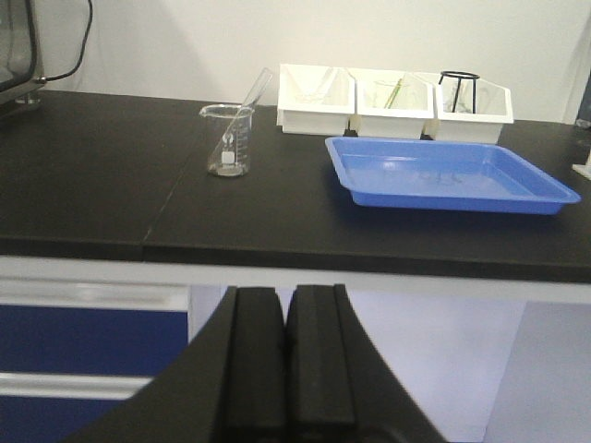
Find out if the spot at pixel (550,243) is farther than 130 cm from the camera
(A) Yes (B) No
(B) No
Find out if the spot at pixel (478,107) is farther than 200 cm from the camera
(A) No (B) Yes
(A) No
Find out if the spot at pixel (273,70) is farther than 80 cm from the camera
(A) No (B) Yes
(B) Yes
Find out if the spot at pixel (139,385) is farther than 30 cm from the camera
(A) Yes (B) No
(A) Yes
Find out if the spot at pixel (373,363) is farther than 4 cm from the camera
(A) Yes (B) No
(A) Yes
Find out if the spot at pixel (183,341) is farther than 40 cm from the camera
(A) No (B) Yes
(B) Yes
